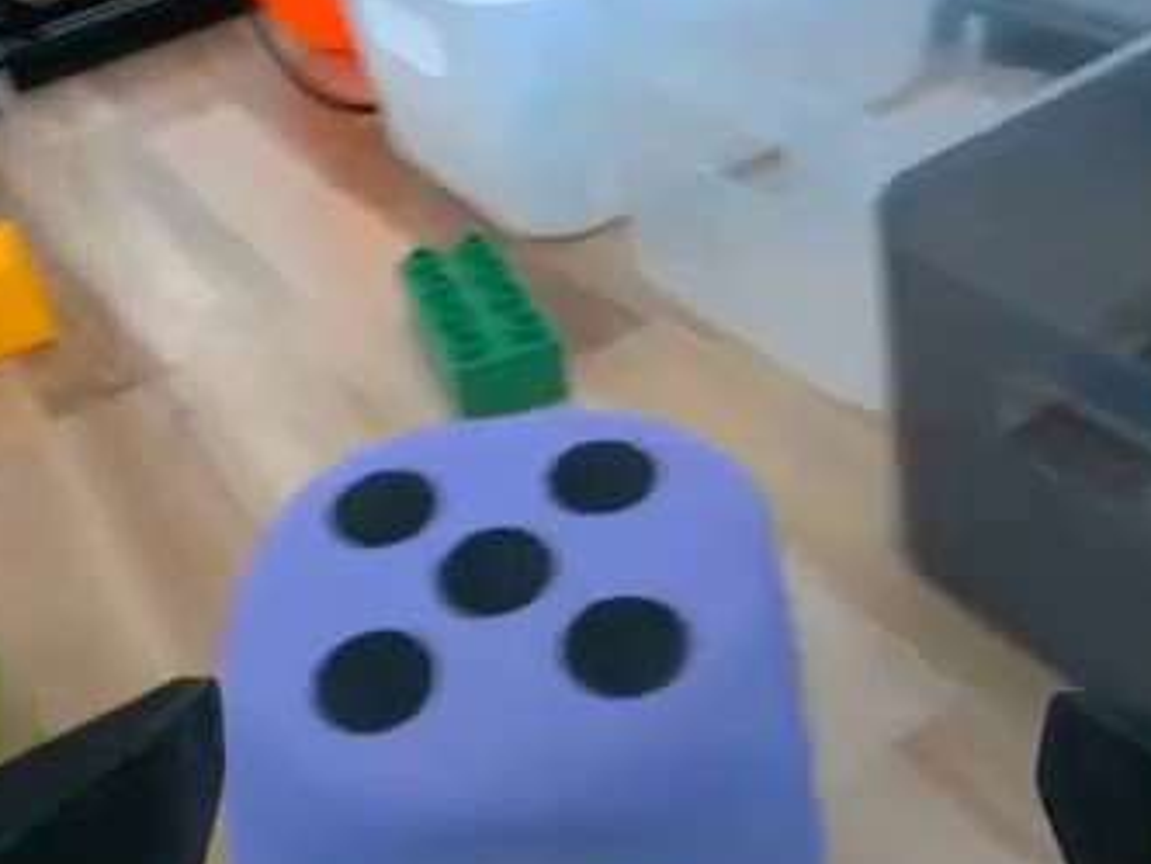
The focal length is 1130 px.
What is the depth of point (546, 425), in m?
0.17
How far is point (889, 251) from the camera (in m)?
0.20
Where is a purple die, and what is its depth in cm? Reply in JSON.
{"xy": [525, 827], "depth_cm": 13.1}
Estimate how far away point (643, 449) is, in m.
0.17
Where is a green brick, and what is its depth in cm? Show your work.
Position in the image: (487, 338)
Endpoints: (425, 357), (533, 302)
Apparent span = sqrt((533 - 425)^2 + (357 - 302)^2) = 121 px
True span ≈ 3.3 cm
Depth = focal length * true span / apparent span = 1130 * 3.3 / 121 = 30.8 cm
